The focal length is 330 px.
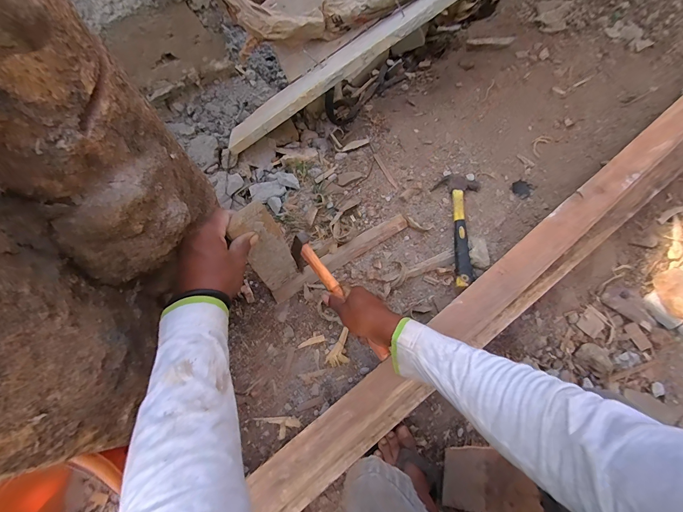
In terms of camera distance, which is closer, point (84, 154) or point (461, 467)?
point (84, 154)

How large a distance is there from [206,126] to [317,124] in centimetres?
26.3

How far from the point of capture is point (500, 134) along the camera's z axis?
0.793 meters

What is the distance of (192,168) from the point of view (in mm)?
452

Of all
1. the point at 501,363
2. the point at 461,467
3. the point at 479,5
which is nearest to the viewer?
the point at 501,363

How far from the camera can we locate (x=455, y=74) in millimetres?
896

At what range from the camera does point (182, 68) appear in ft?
2.290

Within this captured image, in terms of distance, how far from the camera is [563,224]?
23.85 inches

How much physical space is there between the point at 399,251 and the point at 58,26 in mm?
583

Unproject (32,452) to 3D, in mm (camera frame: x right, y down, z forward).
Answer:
(-258, 164, 273)

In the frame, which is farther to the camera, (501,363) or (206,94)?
(206,94)

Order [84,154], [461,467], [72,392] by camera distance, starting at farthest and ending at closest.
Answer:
[461,467]
[72,392]
[84,154]

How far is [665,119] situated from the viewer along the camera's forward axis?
0.691 metres

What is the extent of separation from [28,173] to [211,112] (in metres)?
0.610

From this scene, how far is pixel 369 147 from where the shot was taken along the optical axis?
30.79 inches

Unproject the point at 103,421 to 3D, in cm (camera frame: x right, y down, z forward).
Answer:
(-25.1, 17.5, 34.5)

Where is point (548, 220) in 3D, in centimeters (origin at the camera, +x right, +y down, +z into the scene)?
(38.8, -6.7, 61.1)

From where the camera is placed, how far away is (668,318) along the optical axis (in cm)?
72.1

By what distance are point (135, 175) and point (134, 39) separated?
48.9 cm

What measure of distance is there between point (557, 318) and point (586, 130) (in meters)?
0.469

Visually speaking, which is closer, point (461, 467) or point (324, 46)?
point (461, 467)

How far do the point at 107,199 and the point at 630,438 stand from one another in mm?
462

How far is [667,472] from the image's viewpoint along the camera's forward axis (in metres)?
0.226
